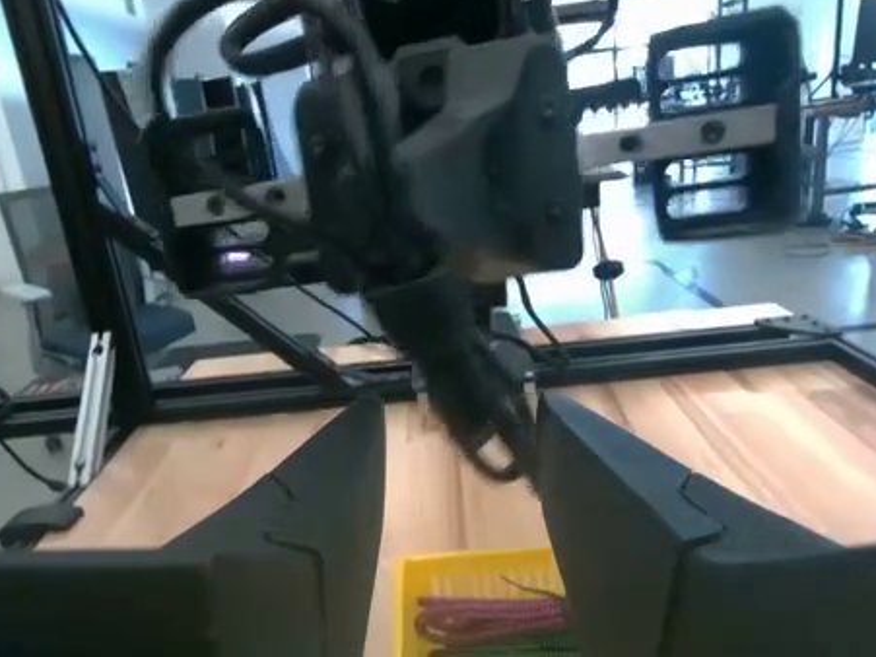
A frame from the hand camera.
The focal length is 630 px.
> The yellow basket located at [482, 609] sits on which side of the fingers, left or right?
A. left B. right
B. right
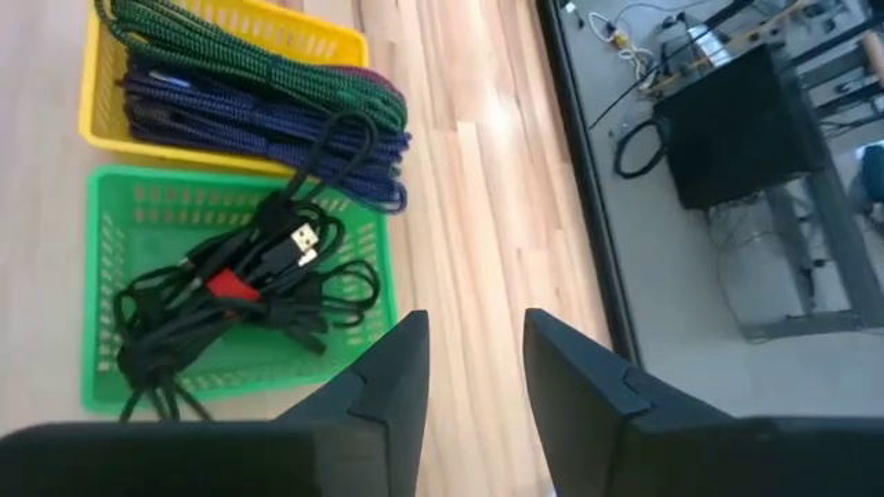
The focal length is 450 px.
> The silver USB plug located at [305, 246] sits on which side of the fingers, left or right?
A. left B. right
A. left
